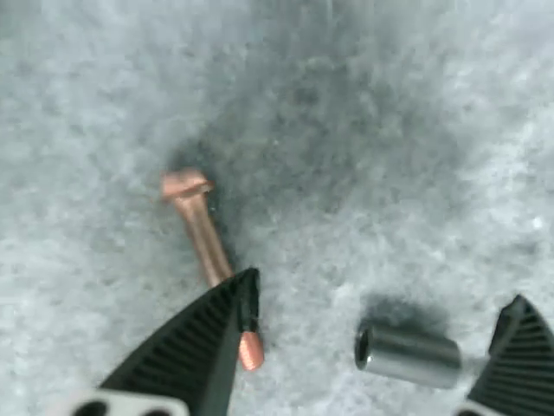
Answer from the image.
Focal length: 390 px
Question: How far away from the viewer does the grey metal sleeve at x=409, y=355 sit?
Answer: 0.139 meters.

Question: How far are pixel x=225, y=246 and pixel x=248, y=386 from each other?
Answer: 0.052 meters.

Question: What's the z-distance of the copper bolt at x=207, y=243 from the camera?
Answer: 0.130 meters.

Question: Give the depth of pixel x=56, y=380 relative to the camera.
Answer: 0.137 meters.

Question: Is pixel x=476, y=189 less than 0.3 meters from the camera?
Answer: Yep.

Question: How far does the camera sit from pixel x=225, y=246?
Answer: 0.135 meters.

